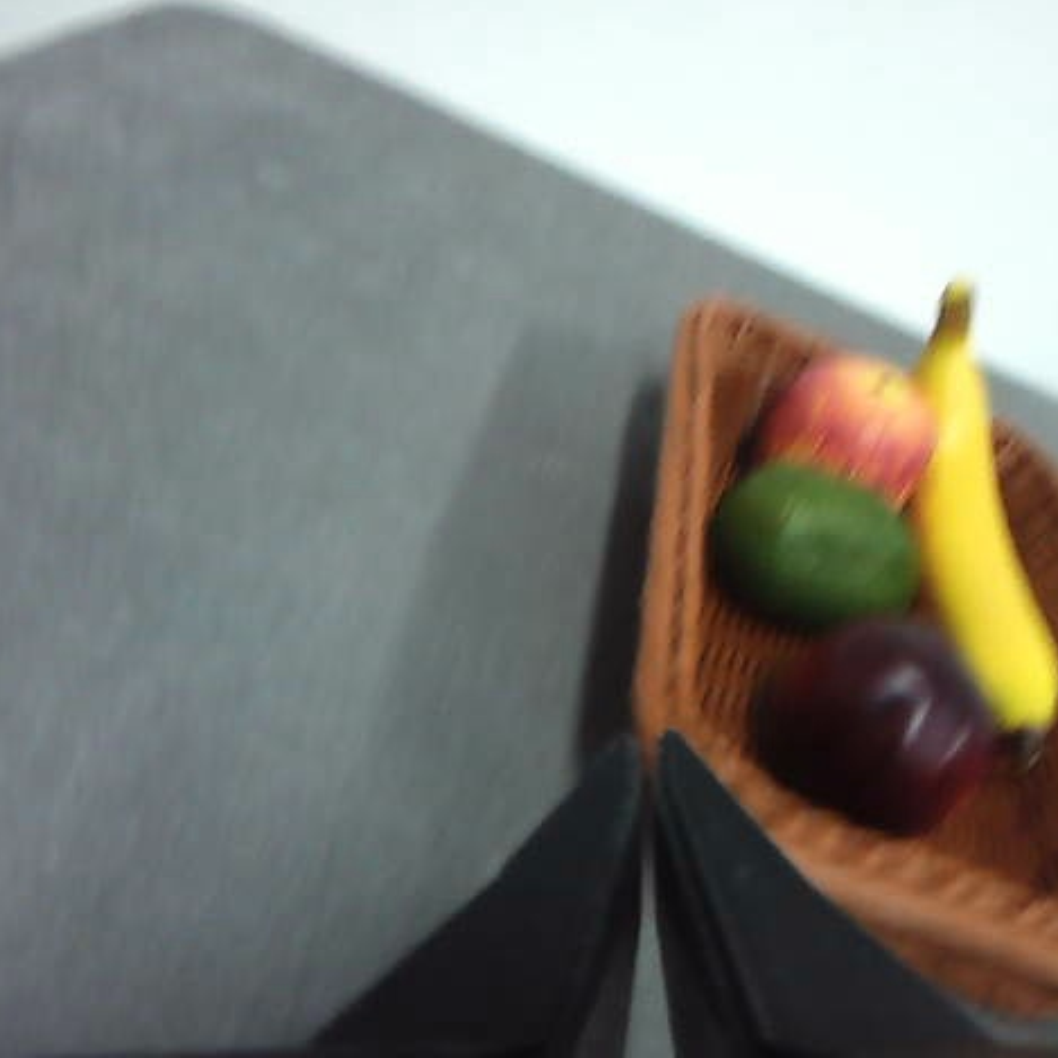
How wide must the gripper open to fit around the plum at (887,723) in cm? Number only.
5.8
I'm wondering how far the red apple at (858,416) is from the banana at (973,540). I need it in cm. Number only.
6.8
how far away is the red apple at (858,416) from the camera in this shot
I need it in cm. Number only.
39.5
